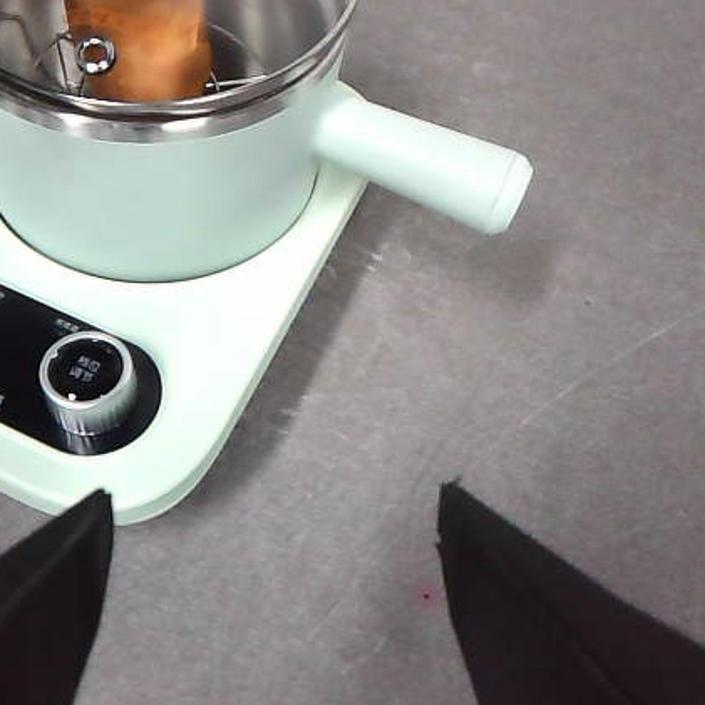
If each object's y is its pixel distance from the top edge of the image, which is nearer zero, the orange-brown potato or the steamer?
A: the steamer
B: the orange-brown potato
B
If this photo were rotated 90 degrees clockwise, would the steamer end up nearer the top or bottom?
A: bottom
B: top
B
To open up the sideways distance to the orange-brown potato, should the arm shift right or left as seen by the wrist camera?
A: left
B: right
B
